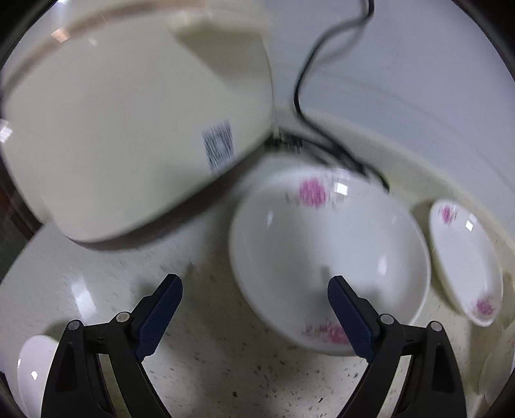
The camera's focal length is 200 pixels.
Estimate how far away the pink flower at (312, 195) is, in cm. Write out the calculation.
Physical span ≈ 2.6 cm
Endpoints: (307, 180), (316, 207)
Span in the image = √((316 − 307)² + (207 − 180)²) = 28 px
Depth = focal length × physical span ÷ span in the image = 200 × 2.6 ÷ 28 = 18.6 cm
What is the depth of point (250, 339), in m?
0.102
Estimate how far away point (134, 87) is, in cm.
6.8
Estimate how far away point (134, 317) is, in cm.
6.7
